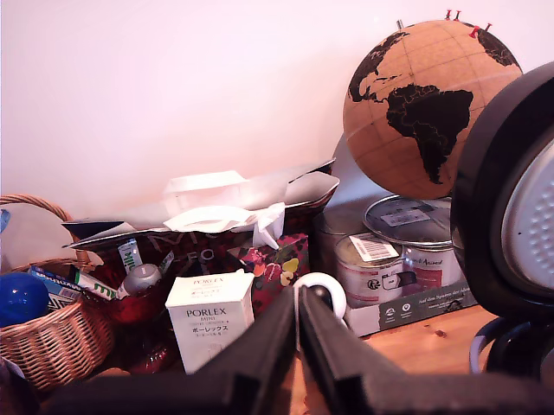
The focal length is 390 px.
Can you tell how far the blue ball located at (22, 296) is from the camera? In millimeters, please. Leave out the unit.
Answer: 459
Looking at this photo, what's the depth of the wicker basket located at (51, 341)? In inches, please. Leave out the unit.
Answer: 18.3
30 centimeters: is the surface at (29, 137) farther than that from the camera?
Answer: Yes
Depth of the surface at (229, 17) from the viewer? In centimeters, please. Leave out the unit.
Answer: 60.0
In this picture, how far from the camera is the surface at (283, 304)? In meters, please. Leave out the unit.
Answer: 0.114
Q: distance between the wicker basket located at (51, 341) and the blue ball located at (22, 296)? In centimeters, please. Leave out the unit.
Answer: 6.3
